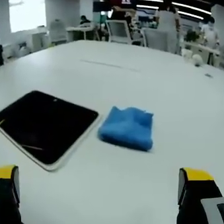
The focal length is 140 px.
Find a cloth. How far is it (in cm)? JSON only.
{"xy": [127, 127], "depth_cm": 23.7}
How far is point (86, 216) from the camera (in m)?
0.133
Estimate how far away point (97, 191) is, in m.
0.163
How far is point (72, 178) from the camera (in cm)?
17.9
